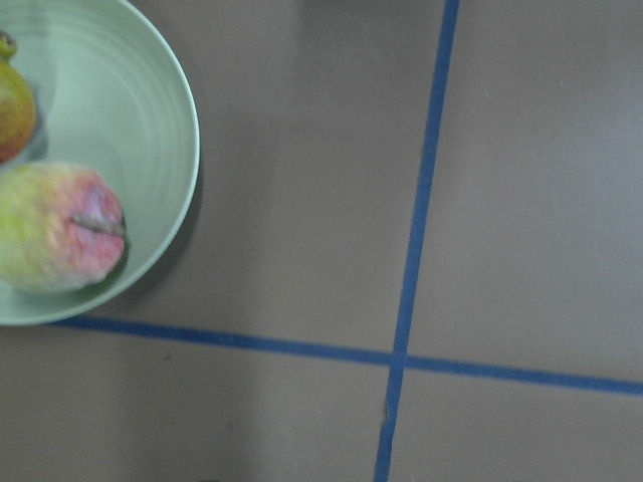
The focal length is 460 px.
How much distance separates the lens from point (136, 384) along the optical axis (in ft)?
1.050

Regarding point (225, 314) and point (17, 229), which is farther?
point (225, 314)

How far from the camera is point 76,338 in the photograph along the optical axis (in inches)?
12.53

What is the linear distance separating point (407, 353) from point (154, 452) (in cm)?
18.9

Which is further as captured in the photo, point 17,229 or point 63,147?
point 63,147

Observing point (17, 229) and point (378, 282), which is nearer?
point (17, 229)

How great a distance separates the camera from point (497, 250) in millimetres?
332

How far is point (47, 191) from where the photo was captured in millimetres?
247

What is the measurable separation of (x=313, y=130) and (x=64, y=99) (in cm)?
16.9

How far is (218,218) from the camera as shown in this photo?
12.68 inches

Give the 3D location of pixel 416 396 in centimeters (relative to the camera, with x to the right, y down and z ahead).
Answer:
(6.6, 11.1, 33.0)

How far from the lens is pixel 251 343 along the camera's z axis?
1.062 ft

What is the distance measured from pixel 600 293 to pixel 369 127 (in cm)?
20.6

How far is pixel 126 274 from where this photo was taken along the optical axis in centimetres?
29.3

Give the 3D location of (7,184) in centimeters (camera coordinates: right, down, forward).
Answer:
(-16.8, -2.9, 24.7)

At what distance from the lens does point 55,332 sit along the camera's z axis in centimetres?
31.7

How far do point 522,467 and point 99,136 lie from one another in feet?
1.236

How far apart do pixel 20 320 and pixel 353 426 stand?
0.227m

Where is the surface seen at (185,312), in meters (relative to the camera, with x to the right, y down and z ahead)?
(-0.095, 0.051, 0.321)

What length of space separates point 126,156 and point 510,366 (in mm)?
305

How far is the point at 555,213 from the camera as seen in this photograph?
13.13 inches
